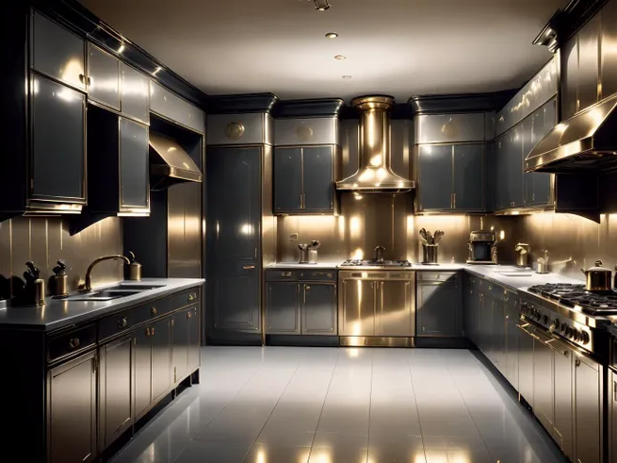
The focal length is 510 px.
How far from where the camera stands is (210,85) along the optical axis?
5462 millimetres

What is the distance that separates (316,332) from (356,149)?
7.66ft

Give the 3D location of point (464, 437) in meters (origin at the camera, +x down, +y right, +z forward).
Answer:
(1.33, 1.01, 3.27)

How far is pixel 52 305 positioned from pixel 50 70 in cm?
139

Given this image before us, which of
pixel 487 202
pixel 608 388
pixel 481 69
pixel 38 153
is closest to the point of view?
pixel 608 388

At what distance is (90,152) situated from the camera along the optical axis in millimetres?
3896

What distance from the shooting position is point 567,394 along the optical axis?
2.75 meters

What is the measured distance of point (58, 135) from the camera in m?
3.12

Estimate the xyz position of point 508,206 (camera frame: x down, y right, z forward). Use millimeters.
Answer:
(-261, 2051, 5196)

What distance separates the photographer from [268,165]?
613 cm

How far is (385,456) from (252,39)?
319 cm

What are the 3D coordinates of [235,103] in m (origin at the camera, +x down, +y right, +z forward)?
(-1.49, -0.84, 5.95)

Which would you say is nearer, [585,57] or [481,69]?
[585,57]

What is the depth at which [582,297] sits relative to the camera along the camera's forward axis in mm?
2903

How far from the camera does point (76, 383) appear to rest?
271 centimetres

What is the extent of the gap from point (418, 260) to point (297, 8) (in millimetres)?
3734

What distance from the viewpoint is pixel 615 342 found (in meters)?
2.23

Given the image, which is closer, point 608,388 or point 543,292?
point 608,388

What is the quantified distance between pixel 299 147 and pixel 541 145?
3172 millimetres

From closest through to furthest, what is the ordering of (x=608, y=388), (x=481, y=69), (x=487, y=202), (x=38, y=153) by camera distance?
1. (x=608, y=388)
2. (x=38, y=153)
3. (x=481, y=69)
4. (x=487, y=202)

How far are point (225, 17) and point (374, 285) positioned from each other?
10.9ft

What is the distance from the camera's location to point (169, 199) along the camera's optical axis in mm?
5103

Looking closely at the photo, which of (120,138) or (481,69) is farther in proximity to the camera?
(481,69)
